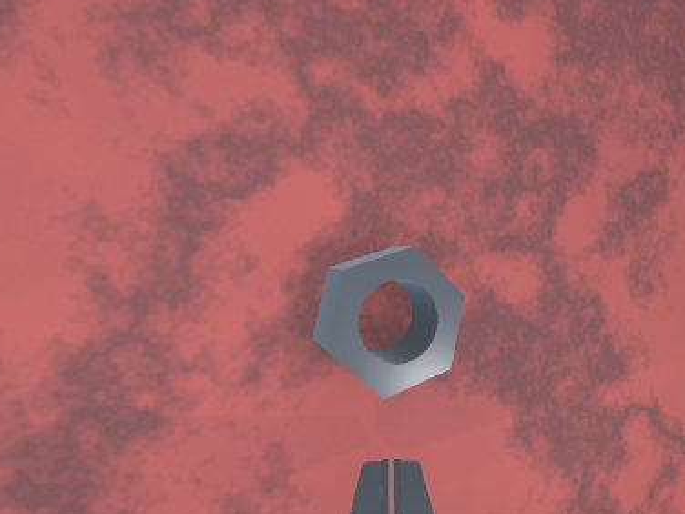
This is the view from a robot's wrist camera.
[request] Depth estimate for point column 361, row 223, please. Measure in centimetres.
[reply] Roughly 12.7 centimetres from the viewpoint.
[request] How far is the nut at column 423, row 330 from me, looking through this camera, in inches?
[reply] Its depth is about 4.7 inches.
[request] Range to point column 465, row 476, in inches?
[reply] The depth is 5.3 inches.
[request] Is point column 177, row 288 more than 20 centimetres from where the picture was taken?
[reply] no
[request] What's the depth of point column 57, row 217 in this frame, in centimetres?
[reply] The camera is 11.1 centimetres from point column 57, row 217.
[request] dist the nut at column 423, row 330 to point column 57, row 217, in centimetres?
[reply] 8.7 centimetres or so.
